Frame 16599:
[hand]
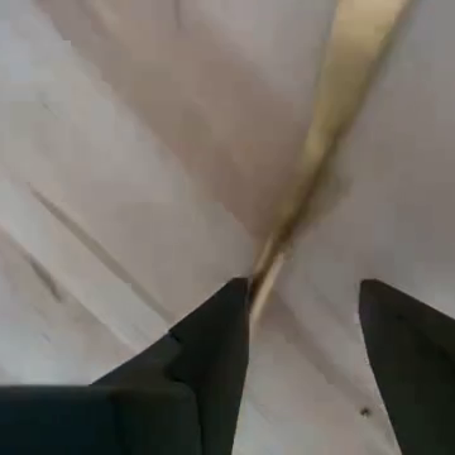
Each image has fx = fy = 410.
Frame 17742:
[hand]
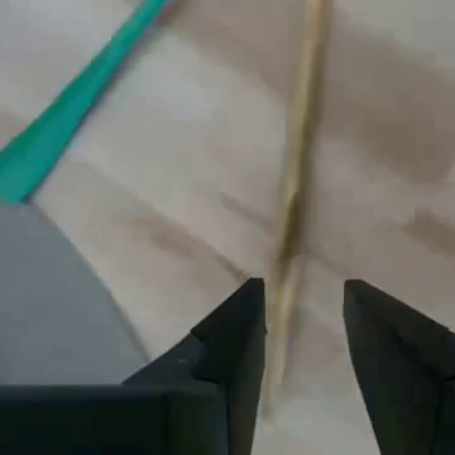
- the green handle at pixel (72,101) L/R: left
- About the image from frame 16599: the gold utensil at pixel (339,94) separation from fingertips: 5.2 centimetres
